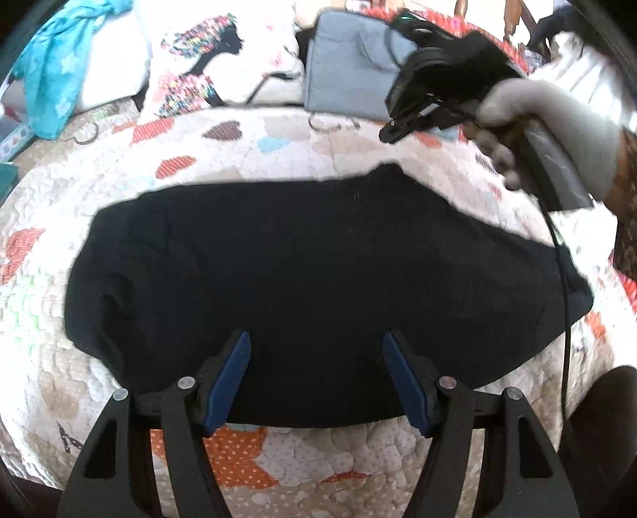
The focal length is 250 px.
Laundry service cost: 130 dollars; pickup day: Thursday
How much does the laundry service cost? The laundry service costs 130 dollars.
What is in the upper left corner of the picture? A turquoise cloth
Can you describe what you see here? A piece of black fabric lies on a patterned quilt between two black gripper jaws with blue pads, with a gloved hand holding a black handheld device at the upper right and a turquoise cloth at the upper left.
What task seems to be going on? A black piece of fabric on a bed seems to be being handled, perhaps to fold or straighten it.
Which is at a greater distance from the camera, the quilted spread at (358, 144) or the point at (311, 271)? I think the quilted spread.
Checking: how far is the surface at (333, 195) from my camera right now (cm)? Its depth is about 21.3 centimeters.
